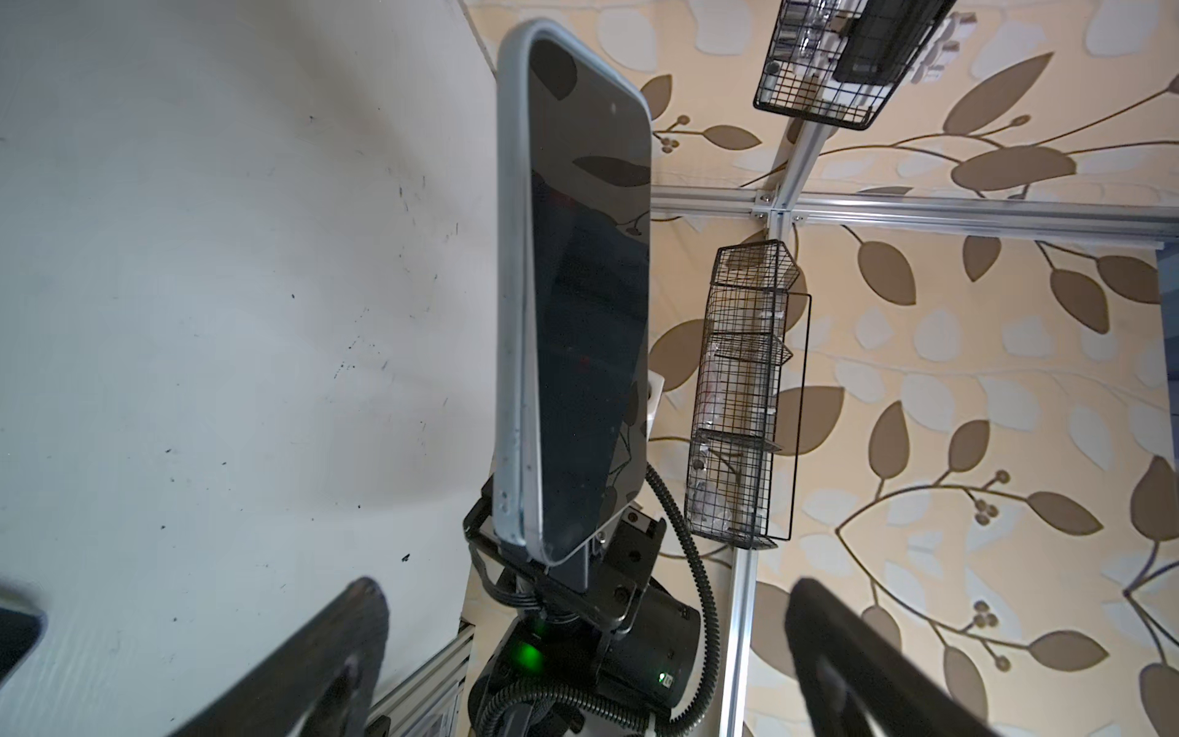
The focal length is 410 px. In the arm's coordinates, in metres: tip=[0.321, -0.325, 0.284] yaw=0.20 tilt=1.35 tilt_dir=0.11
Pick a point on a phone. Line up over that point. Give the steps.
Phone: at (575, 116)
Spot straight below the gripper: left of the picture
Offset right in the picture ≈ 0.086 m
Offset up in the picture ≈ 0.089 m
Picture right, in the arm's axes = (cos(yaw), sin(yaw)) = (cos(0.20), sin(0.20)) = (0.980, 0.199)
Picture up, in the arm's axes = (-sin(yaw), cos(yaw)) = (-0.199, 0.980)
Move = offset right × picture right + offset up × picture up = 0.086 × (0.980, 0.199) + 0.089 × (-0.199, 0.980) = (0.067, 0.104) m
Target = tip + move = (0.321, -0.325) + (0.067, 0.104) = (0.388, -0.221) m
Length of the move = √(0.067² + 0.104²) = 0.124 m
Lined up to begin with (within 0.02 m)? 0.124 ≥ 0.02, so no
